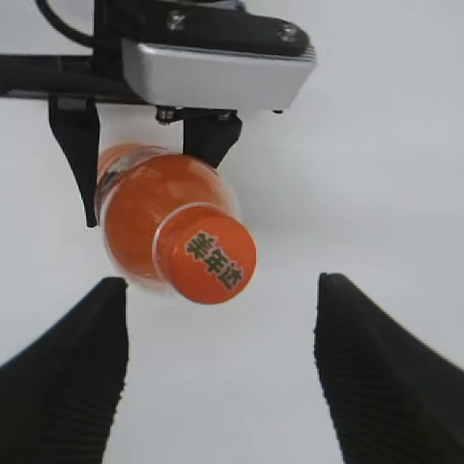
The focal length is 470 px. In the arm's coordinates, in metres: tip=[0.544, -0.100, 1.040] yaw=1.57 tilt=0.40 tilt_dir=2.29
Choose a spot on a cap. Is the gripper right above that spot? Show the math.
Cap: at (207, 253)
Going straight down, the gripper lands at: (195, 281)
Error right in the picture: about 0.004 m
Error up in the picture: about 0.009 m
Picture right, in the arm's axes = (cos(yaw), sin(yaw)) = (cos(1.57), sin(1.57)) = (0.001, 1.000)
Picture up, in the arm's axes = (-sin(yaw), cos(yaw)) = (-1.000, 0.001)
Move = error right * picture right + error up * picture up = 0.004 * (0.001, 1.000) + 0.009 * (-1.000, 0.001) = (-0.009, 0.004) m
New position = tip + move = (0.544, -0.100) + (-0.009, 0.004) = (0.535, -0.096) m
Distance to move = sqrt((-0.009)^2 + 0.004^2) = 0.010 m
Lined up (within 0.02 m)? 0.010 < 0.02, so yes
